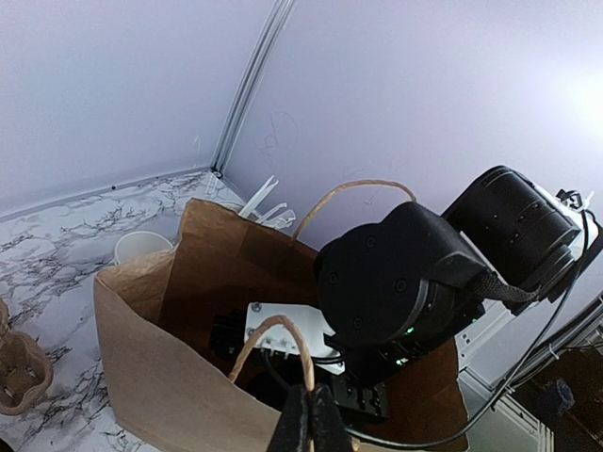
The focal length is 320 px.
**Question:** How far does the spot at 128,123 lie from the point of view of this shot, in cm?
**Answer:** That's 60.2 centimetres.

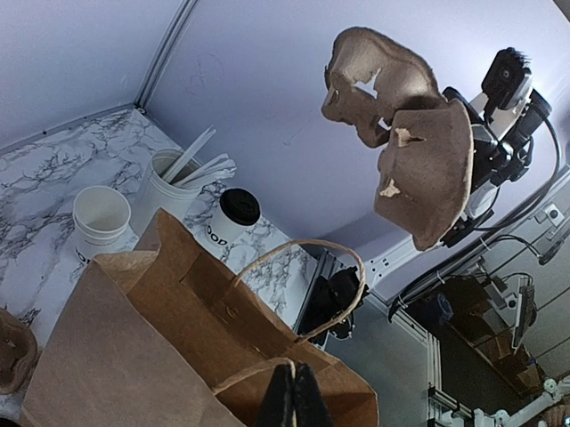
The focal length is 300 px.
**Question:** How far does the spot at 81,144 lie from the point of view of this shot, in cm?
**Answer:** That's 56.2 centimetres.

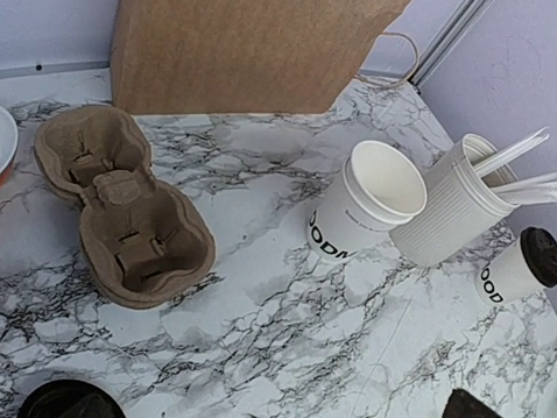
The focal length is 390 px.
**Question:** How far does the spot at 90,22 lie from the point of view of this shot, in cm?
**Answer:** That's 43.6 centimetres.

